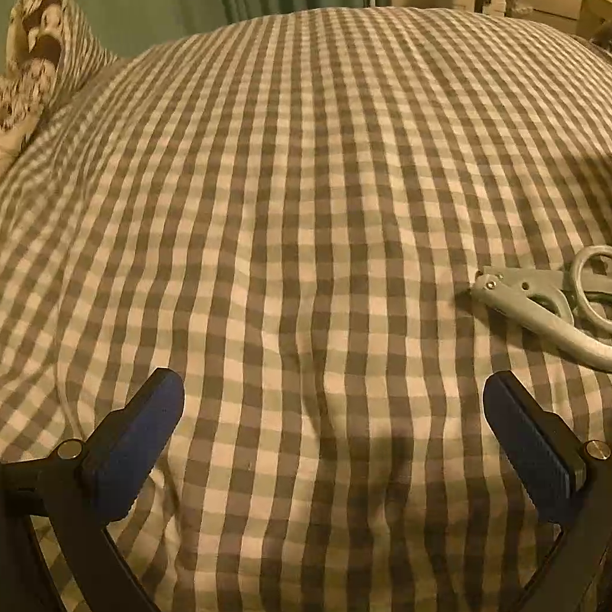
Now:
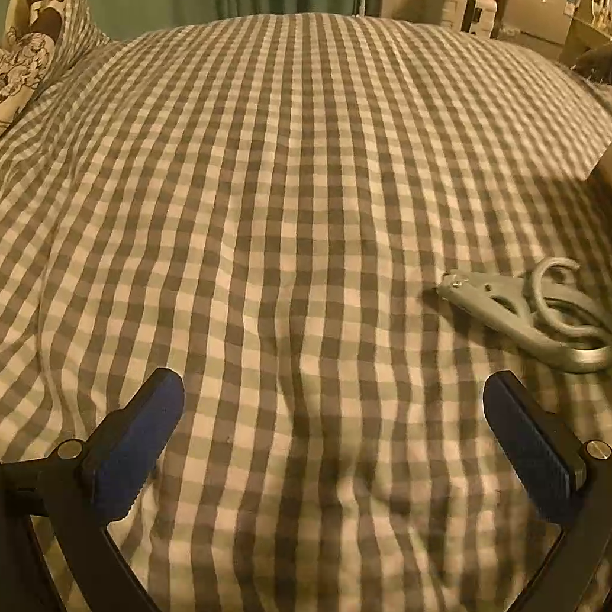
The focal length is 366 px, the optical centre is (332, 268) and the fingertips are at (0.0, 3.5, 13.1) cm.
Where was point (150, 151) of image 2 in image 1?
[157, 166]
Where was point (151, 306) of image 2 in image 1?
[165, 329]
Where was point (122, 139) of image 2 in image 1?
[130, 157]
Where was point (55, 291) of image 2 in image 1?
[69, 320]
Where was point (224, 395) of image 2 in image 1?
[244, 419]
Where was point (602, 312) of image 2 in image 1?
out of view
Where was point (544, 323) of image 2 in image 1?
[585, 320]
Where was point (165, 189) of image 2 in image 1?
[175, 204]
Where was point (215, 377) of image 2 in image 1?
[234, 401]
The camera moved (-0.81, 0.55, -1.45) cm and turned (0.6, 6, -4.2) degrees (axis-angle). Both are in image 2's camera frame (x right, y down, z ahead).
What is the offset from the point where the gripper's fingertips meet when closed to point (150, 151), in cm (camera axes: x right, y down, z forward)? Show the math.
In image 1: (157, 166)
Lens distortion: too large to triangulate
Estimated depth ≈ 22.9 cm
Right of the camera ≈ -13.1 cm
Down from the camera ≈ -8.4 cm
Offset = (right, down, depth) - fingertips = (-13.1, -8.4, 22.9) - (0.0, 3.5, 13.1) = (-13.1, -11.9, 9.8) cm
Between the fingers? no
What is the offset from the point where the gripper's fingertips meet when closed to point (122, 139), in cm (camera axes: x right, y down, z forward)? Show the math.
In image 1: (130, 157)
Lens distortion: too large to triangulate
Estimated depth ≈ 23.3 cm
Right of the camera ≈ -16.0 cm
Down from the camera ≈ -9.8 cm
Offset = (right, down, depth) - fingertips = (-16.0, -9.8, 23.3) - (0.0, 3.5, 13.1) = (-16.0, -13.3, 10.2) cm
Between the fingers? no
